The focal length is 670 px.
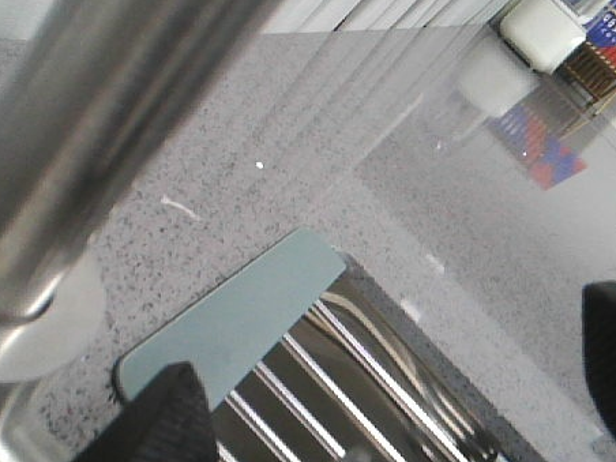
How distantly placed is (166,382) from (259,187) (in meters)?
0.256

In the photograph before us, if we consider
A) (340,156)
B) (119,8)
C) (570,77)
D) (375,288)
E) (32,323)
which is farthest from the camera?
(570,77)

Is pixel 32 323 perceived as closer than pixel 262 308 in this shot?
Yes

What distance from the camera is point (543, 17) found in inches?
53.36

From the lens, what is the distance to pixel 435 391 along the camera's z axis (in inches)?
14.91

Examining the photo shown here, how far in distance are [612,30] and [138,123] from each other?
5.460ft

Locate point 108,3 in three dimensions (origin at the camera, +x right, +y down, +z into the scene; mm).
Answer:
(-23, -27, 80)

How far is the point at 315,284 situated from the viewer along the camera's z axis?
1.107 feet

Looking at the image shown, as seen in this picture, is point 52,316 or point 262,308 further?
point 262,308

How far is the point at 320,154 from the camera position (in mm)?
440

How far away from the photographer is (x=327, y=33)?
629 millimetres

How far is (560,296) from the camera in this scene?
0.588 metres

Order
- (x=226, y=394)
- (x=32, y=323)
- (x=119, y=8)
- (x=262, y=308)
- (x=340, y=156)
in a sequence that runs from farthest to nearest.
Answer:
1. (x=340, y=156)
2. (x=262, y=308)
3. (x=226, y=394)
4. (x=32, y=323)
5. (x=119, y=8)

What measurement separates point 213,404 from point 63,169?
170 mm

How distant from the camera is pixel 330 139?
0.467 m

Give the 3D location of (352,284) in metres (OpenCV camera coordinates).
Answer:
(0.024, 0.029, 0.365)

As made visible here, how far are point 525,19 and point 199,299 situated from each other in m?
1.284

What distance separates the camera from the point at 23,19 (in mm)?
296

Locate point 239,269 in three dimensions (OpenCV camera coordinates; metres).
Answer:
(-0.030, 0.017, 0.297)

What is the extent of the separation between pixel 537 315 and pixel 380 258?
182mm

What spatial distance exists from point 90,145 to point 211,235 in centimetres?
21.1

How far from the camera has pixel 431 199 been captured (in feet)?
1.736
